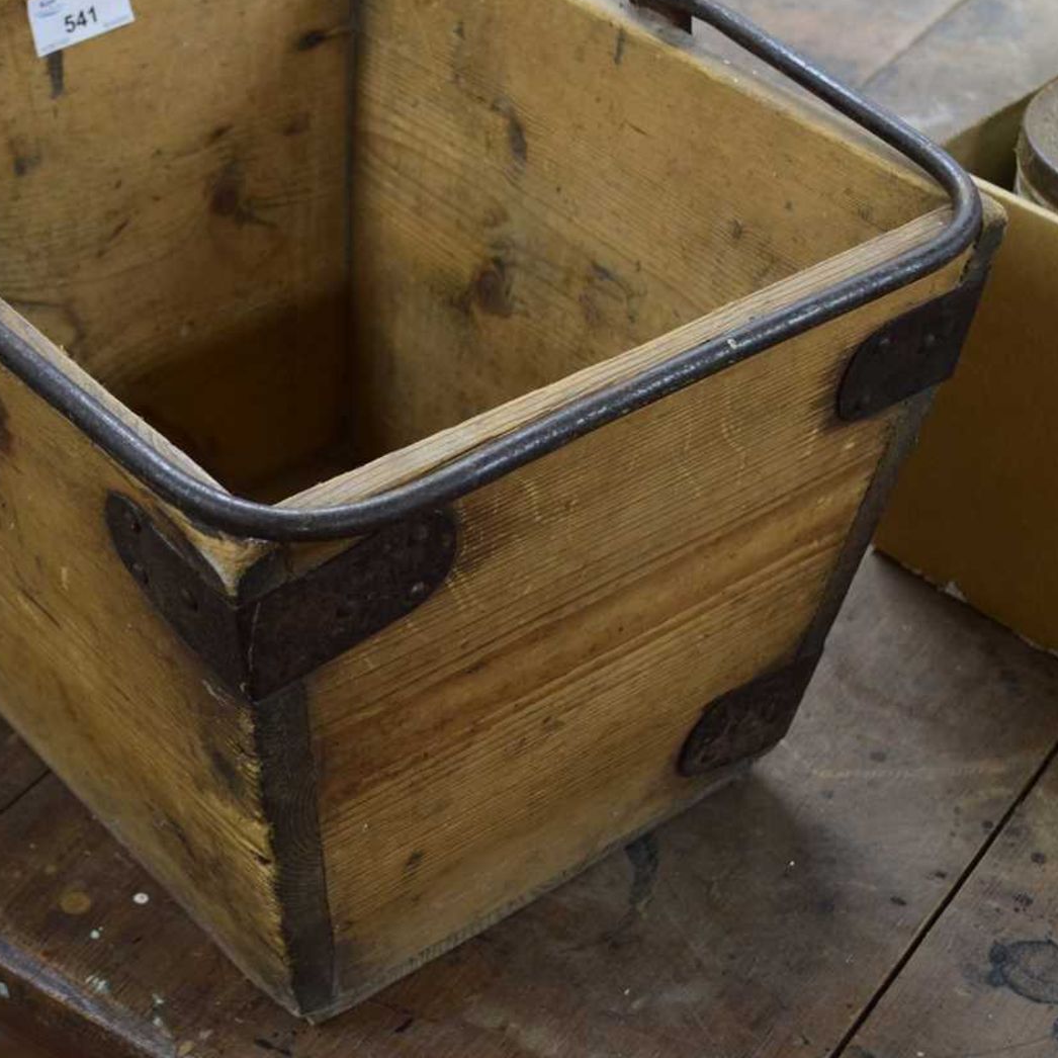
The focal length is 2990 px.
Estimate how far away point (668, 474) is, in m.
1.043
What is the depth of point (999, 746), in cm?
124.8
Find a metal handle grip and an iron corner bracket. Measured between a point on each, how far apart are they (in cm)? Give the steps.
Metal handle grip: pixel (553, 426), depth ≈ 97.8 cm
Iron corner bracket: pixel (281, 601), depth ≈ 95.8 cm
Gap in the image plane ≈ 10.5 cm
Depth gap = 97.8 - 95.8 = 2.0 cm
Straight-line distance = √(gap in the image plane² + depth gap²) = √(10.5² + 2.0²) = 10.7 cm
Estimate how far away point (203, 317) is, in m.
1.399
